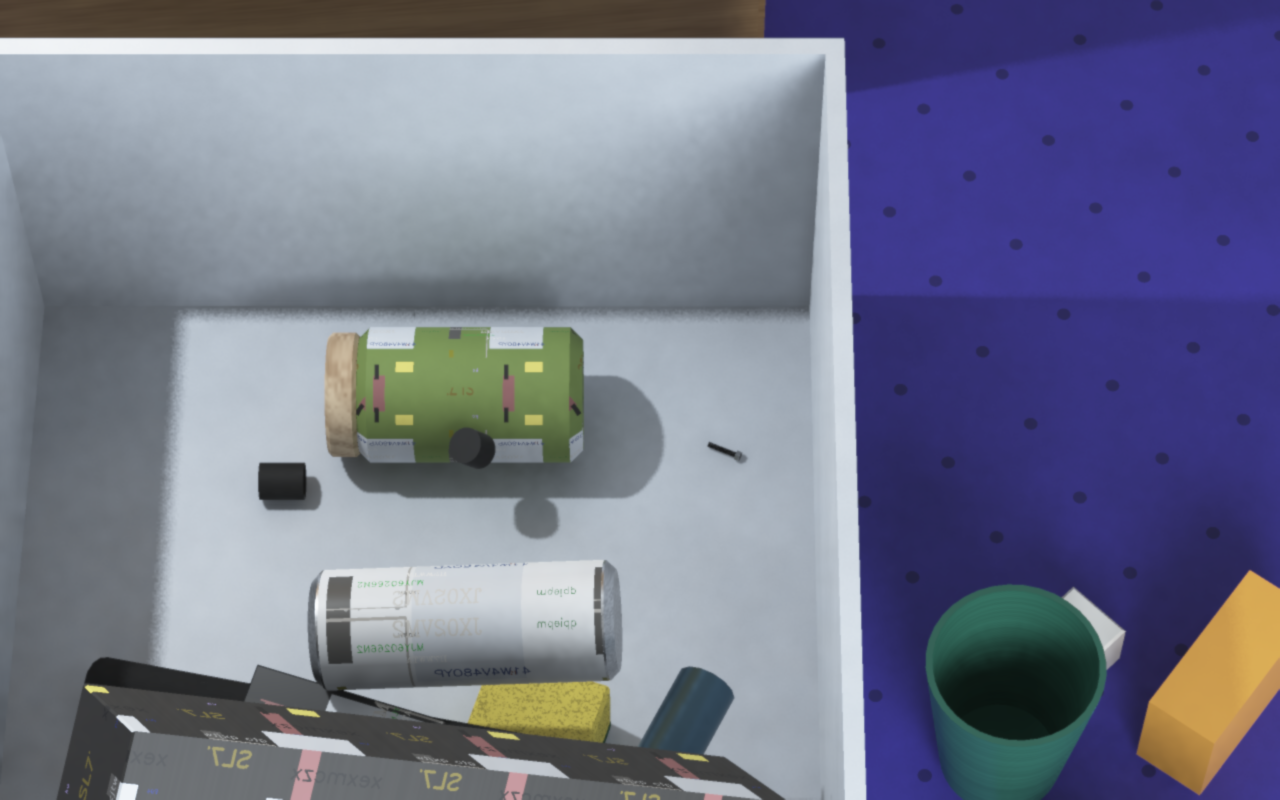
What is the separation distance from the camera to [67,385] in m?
1.96

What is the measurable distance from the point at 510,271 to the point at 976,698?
12.42 inches

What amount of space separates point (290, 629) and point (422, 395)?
12.8 cm

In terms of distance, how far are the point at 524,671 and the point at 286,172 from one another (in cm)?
29.7

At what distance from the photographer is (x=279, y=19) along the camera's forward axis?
1936mm

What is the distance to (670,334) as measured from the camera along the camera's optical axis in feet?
6.47

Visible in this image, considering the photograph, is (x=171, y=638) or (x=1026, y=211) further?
(x=1026, y=211)

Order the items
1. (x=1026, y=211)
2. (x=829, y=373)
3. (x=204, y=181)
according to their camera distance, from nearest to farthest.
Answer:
(x=829, y=373) → (x=204, y=181) → (x=1026, y=211)

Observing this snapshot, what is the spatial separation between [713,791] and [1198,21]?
652mm

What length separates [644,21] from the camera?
1.97m

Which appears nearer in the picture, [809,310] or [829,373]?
[829,373]

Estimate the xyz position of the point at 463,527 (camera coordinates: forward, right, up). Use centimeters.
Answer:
(191.7, -8.5, -6.2)

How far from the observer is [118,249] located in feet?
6.35

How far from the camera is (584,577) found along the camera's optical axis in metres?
1.72

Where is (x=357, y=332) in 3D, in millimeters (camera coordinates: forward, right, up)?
(1973, -141, 34)

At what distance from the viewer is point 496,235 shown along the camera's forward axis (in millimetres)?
1925

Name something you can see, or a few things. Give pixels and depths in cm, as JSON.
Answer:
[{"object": "block", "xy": [1216, 687], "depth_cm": 181.3}, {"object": "can", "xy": [465, 625], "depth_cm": 171.8}]

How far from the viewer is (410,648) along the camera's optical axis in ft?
5.64
